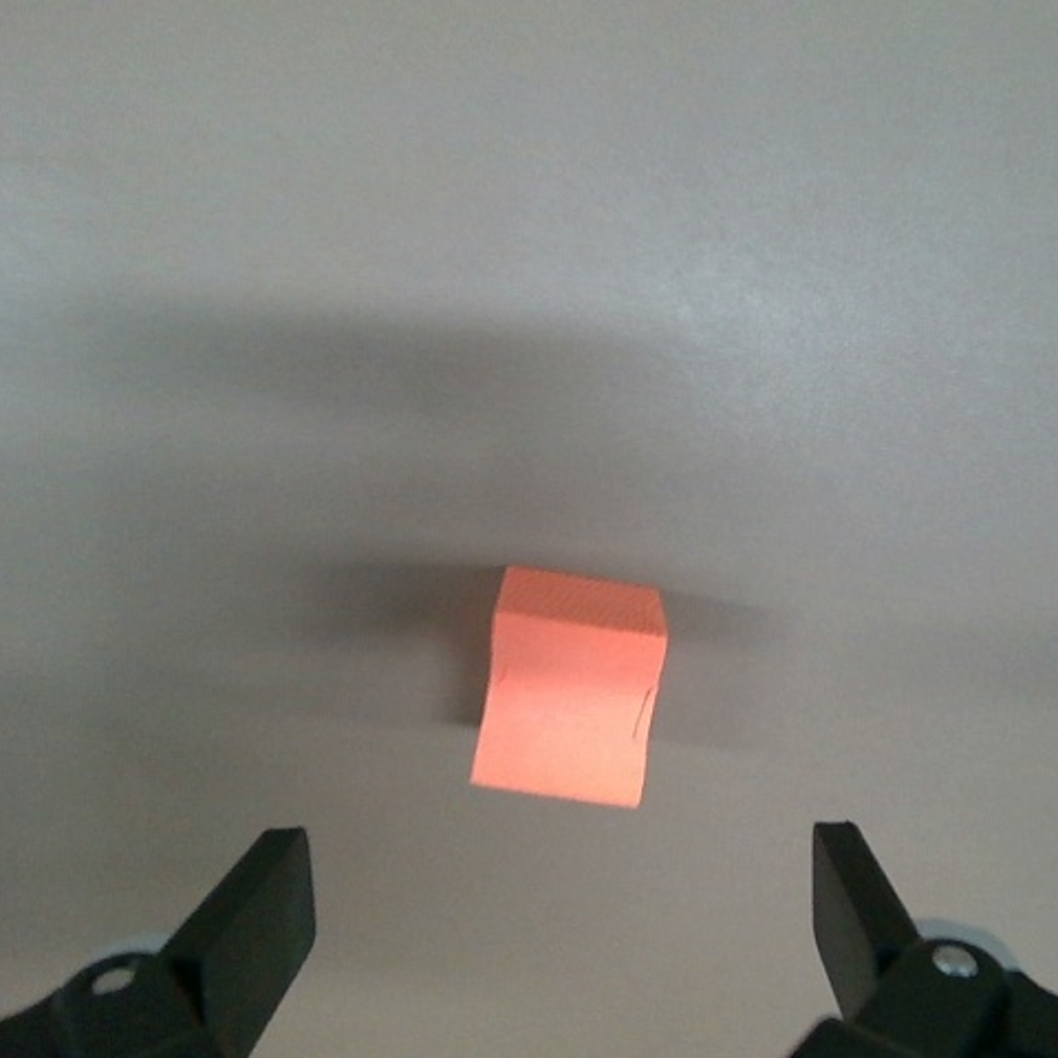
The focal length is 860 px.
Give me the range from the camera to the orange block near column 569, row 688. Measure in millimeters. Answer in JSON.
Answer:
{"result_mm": 286}
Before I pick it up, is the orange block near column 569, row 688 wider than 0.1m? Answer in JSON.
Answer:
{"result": false}
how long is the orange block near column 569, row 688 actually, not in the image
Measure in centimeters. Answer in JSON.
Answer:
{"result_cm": 8}
